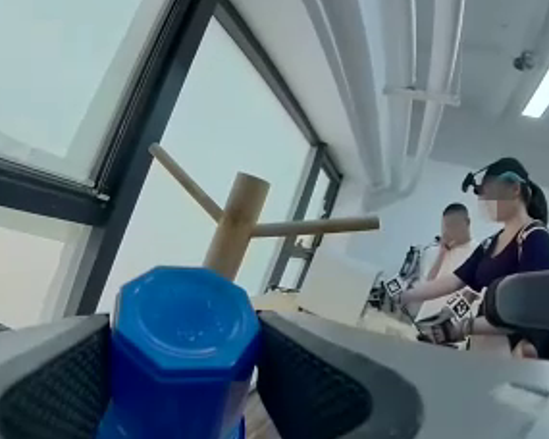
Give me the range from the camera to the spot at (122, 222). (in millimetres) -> 784 millimetres.
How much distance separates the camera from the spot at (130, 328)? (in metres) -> 0.089 metres.
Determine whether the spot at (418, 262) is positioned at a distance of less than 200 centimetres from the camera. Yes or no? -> No.
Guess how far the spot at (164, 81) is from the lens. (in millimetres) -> 753 millimetres.
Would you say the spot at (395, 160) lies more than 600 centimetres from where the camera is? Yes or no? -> No.
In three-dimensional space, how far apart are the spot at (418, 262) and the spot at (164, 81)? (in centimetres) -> 349.4 centimetres.
